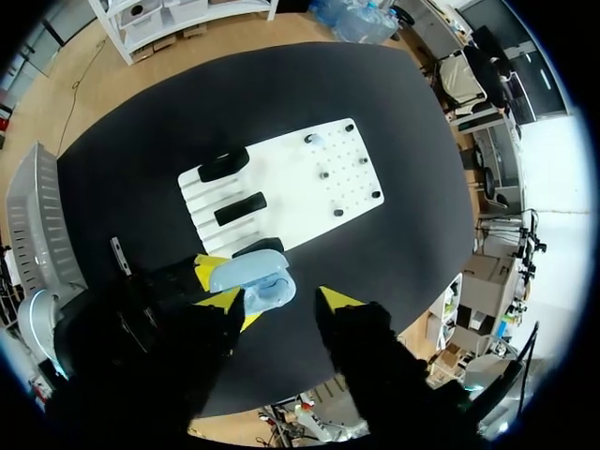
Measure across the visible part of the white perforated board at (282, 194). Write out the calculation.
Actual size ~ 15.8 cm
Edges: (262, 142), (302, 243)
Apparent size = sqrt((302 - 262)**2 + (243 - 142)**2) = 109 px
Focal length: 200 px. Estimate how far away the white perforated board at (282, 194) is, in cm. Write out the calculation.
Depth = focal length * actual size / apparent size = 200 * 15.8 / 109 = 29.0 cm
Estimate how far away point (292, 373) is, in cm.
30.1
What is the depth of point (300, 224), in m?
0.286
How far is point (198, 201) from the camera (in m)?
0.251
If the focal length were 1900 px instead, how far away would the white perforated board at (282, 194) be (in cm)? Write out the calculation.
Depth = focal length * actual size / apparent size = 1900 * 15.8 / 109 = 275.4 cm
